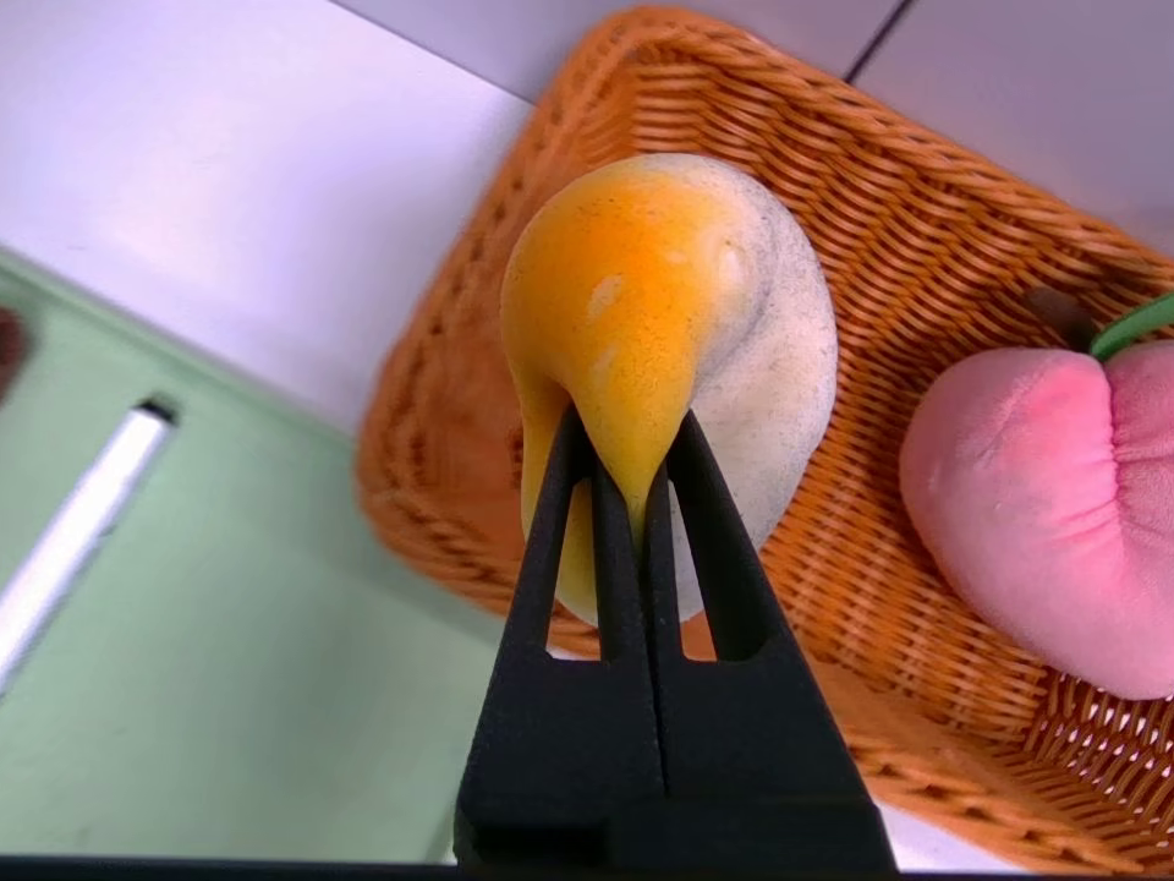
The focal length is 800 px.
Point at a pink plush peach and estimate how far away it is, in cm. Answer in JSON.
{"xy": [1115, 472], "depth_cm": 22.6}
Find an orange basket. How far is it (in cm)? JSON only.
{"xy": [1084, 781], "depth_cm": 26.1}
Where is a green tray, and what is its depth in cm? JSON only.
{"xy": [235, 717], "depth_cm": 26.6}
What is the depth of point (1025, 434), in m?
0.232
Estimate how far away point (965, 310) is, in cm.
28.8
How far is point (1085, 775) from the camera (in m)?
0.265
